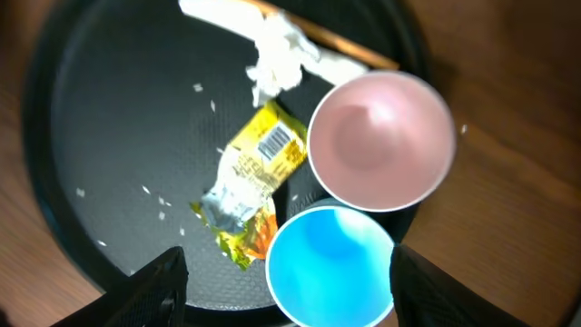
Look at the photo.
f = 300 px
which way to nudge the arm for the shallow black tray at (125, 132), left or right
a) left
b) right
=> a
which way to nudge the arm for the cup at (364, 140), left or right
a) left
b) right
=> b
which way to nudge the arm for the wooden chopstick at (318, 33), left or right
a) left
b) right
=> b
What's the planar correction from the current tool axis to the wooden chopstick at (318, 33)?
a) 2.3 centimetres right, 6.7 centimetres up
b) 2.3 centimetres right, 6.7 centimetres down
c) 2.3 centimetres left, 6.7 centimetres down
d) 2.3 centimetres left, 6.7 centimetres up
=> a
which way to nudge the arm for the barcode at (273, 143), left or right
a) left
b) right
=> a
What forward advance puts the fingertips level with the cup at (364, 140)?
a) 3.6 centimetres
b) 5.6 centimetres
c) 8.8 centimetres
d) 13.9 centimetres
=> d
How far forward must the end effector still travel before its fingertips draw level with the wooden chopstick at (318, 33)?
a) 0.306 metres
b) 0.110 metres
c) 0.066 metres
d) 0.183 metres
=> d
